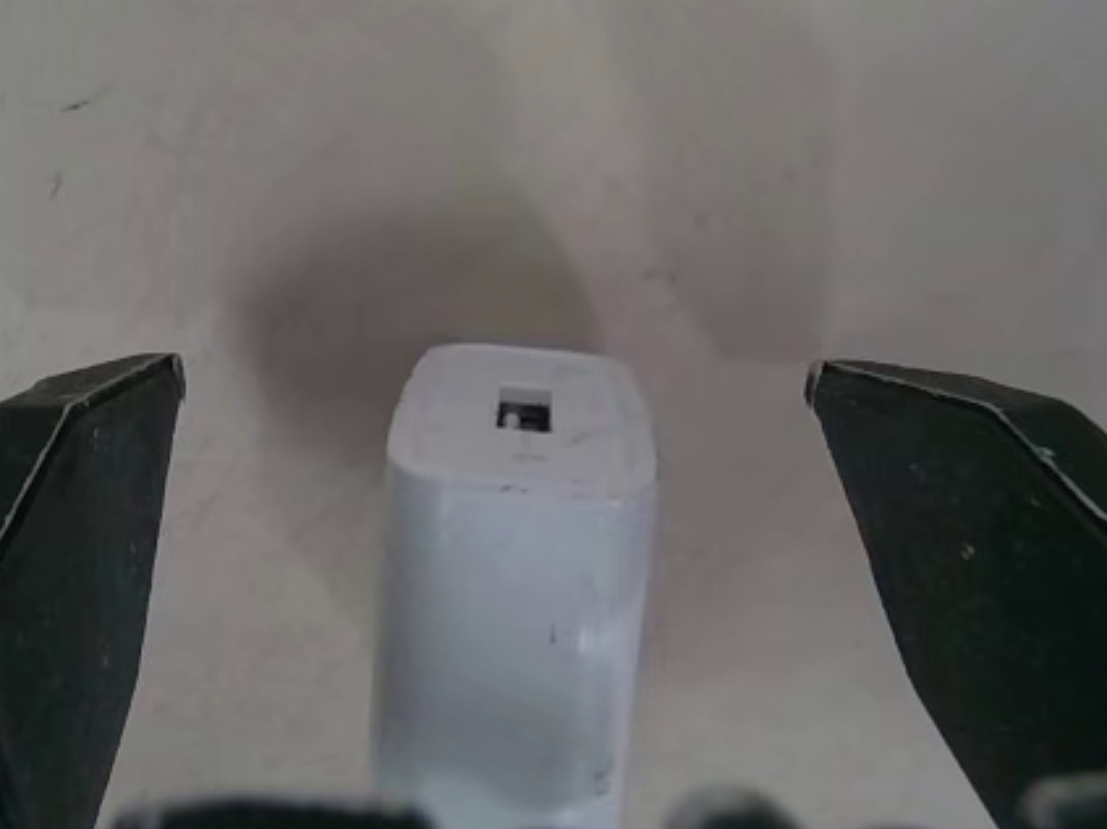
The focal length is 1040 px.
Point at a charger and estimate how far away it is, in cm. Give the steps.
Location: (514, 602)
Opposite edges: (381, 609), (642, 624)
Size in pixels = √((642 − 381)² + (624 − 609)²) = 261 px
Real size ≈ 2.3 cm
Depth = focal length × real size ÷ size in pixels = 1040 × 2.3 ÷ 261 = 9.2 cm
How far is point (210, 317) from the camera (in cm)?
11.6
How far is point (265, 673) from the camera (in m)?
0.13
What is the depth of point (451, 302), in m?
0.11
